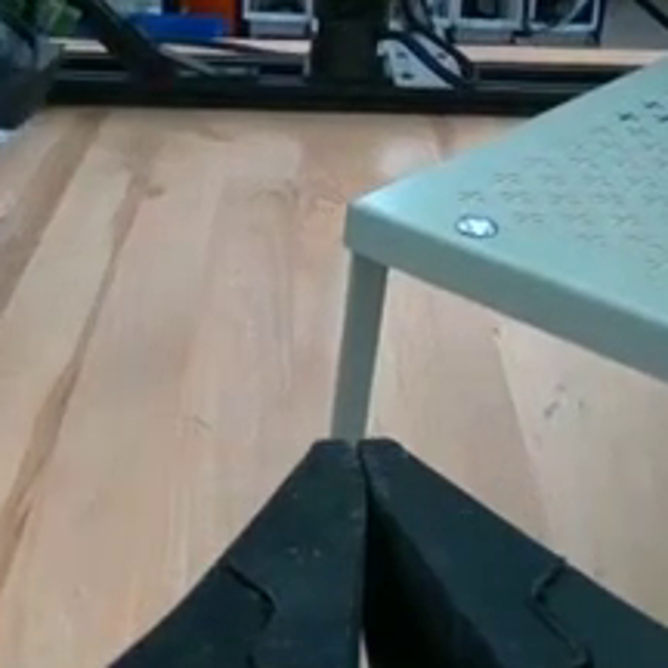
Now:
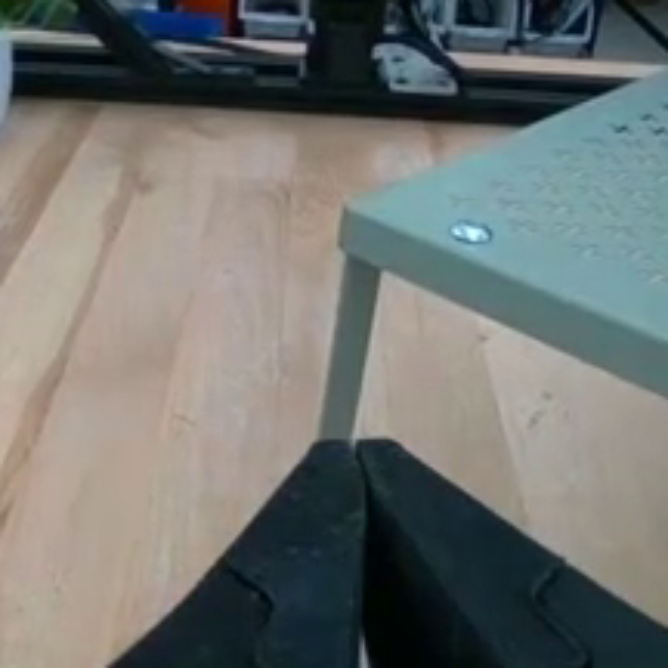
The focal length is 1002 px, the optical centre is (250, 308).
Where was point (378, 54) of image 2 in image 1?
[383, 50]
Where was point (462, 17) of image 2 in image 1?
[467, 9]
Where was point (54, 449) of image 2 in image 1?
[69, 455]
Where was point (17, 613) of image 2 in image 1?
[36, 619]
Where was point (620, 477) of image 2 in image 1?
[637, 467]
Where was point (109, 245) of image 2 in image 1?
[119, 250]
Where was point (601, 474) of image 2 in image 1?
[618, 464]
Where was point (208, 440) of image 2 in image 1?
[223, 442]
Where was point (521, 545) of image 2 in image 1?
on the gripper
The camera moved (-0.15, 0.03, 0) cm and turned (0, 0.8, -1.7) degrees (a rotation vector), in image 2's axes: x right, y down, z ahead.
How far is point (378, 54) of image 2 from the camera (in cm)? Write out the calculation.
Match in image 1: (383, 50)
Lens distortion: small
Without the rotation = (383, 50) rotated by (0, -0.8, 1.7) degrees = (376, 54)
Shift in x = 376 − 378 = -2 px, too small to triangulate
Estimated depth ≈ 75.3 cm
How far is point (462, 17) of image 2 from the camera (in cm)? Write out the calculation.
Match in image 1: (467, 9)
Lens distortion: small
Without the rotation = (467, 9) rotated by (0, -0.8, 1.7) degrees = (461, 16)
Shift in x = 461 − 462 = -1 px, too small to triangulate
Estimated depth ≈ 231.7 cm
